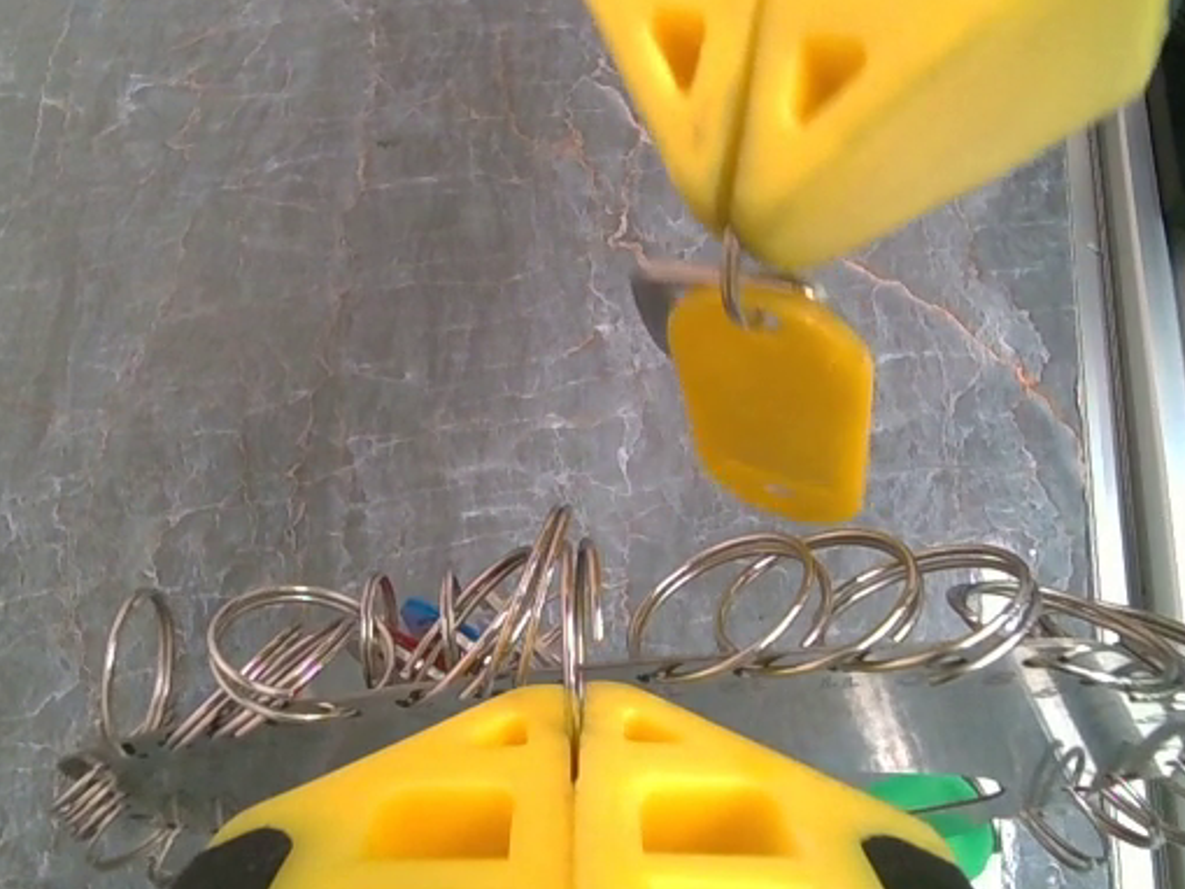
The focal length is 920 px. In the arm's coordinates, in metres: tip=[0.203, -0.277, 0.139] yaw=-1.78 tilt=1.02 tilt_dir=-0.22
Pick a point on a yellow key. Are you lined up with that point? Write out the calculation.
Yellow key: at (776, 385)
Spot straight below the gripper: (579, 864)
Offset right in the image ≈ 0.021 m
Offset up in the image ≈ 0.029 m
Image right, in the arm's axes = (cos(yaw), sin(yaw)) = (cos(-1.78), sin(-1.78)) = (-0.208, -0.978)
Image up, in the arm's axes = (-sin(yaw), cos(yaw)) = (0.978, -0.208)
Move = offset right × image right + offset up × image up = 0.021 × (-0.208, -0.978) + 0.029 × (0.978, -0.208) = (0.024, -0.027) m
Goal = tip + move = (0.203, -0.277) + (0.024, -0.027) = (0.227, -0.304) m
Distance to move = √(0.024² + (-0.027)²) = 0.036 m
Lined up (within 0.02 m)? 0.036 ≥ 0.02, so no
